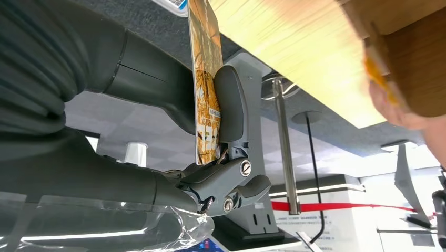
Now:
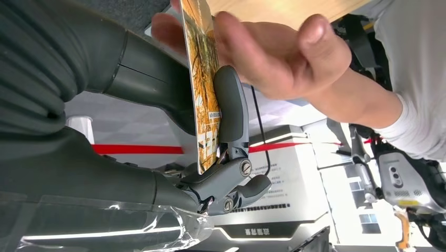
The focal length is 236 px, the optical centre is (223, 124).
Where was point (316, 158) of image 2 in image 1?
[377, 218]
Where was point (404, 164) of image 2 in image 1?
out of view
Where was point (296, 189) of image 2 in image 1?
[348, 251]
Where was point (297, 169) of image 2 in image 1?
[351, 227]
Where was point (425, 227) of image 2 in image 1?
out of view
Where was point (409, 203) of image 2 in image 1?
out of view
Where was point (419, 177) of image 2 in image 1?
out of view
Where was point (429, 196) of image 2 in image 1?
out of view
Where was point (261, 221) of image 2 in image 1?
out of view
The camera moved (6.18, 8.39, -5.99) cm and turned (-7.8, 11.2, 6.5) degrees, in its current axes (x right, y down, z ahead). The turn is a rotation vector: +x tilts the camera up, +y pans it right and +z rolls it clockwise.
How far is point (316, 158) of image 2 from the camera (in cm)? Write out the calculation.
In image 1: (377, 218)
Lens distortion: small
Without the rotation = (377, 218) rotated by (7.8, -11.2, -6.5) degrees = (320, 162)
Parallax in x = 320 - 316 = 4 px, too small to triangulate
Depth ≈ 471.4 cm
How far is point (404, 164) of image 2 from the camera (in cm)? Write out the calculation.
In image 1: out of view, so can't triangulate
Depth ≈ 135.0 cm
